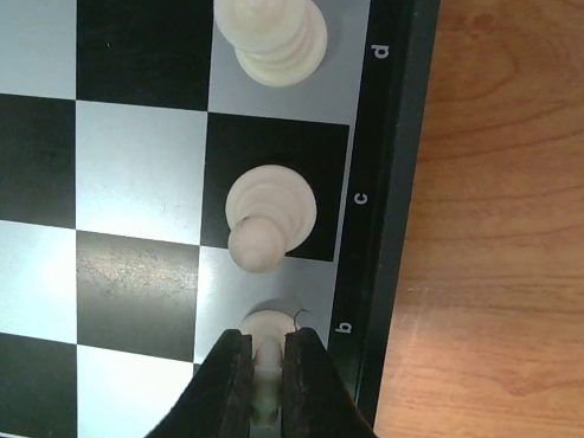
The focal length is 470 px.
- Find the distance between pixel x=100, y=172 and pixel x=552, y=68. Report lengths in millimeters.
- ~111 millimeters
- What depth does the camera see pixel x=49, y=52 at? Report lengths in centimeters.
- It's 10.1 centimeters away.
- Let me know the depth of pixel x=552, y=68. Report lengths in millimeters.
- Approximately 111 millimeters.
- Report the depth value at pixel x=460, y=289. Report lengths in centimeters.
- About 12.6 centimeters from the camera.
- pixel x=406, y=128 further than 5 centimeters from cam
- Yes
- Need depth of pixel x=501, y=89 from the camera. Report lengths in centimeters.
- Its depth is about 11.3 centimeters.
